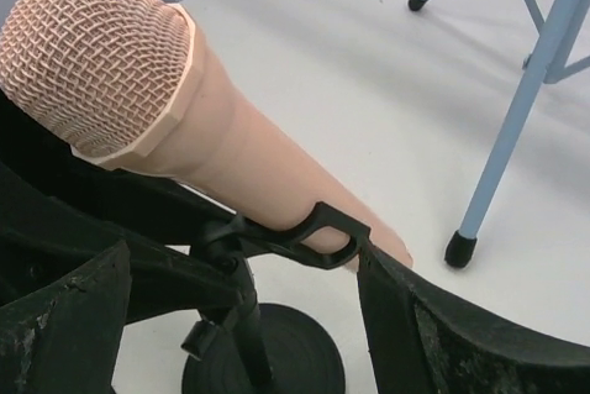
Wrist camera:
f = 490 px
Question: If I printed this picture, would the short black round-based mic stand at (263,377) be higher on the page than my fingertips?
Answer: no

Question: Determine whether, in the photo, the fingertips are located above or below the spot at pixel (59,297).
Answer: above

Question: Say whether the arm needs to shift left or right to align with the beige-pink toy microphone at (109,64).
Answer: left

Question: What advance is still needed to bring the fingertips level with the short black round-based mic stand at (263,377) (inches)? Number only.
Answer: 1.3

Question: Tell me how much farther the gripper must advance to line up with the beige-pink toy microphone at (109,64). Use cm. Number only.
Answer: 1.6

